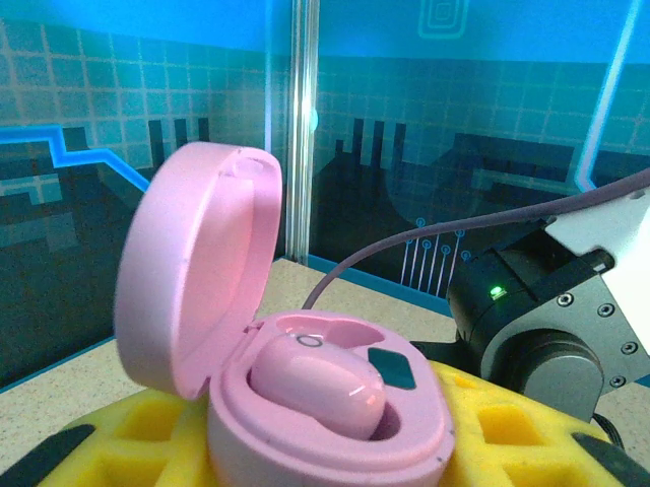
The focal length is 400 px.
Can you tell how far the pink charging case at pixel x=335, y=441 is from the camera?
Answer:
Estimated at 4.9cm.
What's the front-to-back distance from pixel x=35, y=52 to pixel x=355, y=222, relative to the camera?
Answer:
Close to 38.0cm.
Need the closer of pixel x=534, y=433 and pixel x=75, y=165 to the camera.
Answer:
Pixel x=534, y=433 sits closer.
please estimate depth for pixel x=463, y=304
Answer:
20.3cm.
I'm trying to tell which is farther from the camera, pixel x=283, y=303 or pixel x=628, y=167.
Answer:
Pixel x=283, y=303 is further.
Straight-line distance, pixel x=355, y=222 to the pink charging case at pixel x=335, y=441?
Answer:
It comes to 76.7cm.
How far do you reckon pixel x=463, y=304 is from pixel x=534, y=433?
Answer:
I'd say 14.8cm.
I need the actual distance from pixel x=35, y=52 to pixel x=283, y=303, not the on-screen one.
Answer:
Best guess: 47.4cm.
